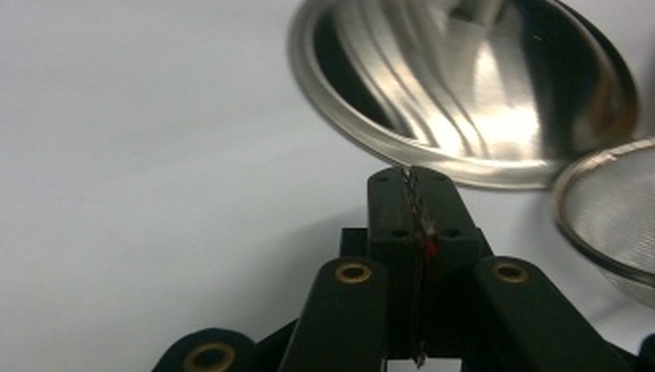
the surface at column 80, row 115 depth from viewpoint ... 15.4 cm
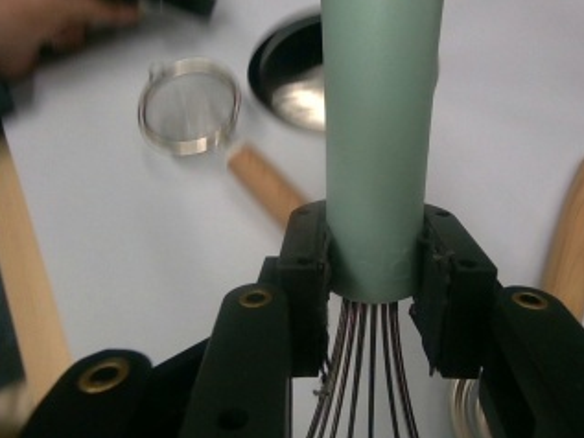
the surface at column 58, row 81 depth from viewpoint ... 34.4 cm
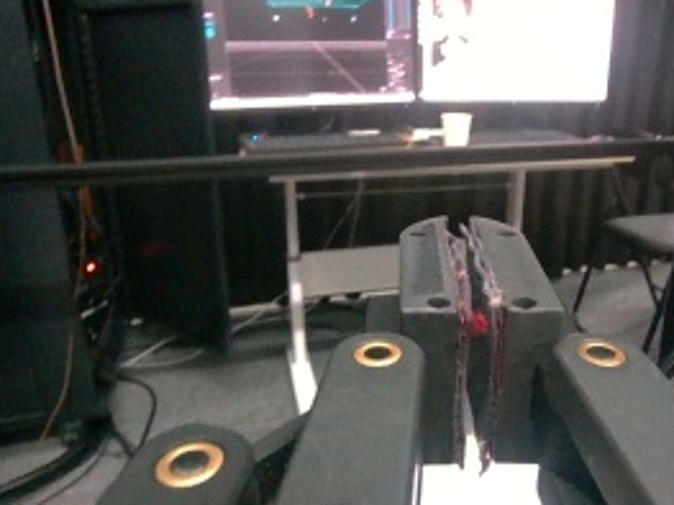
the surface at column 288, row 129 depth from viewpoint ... 163.2 cm
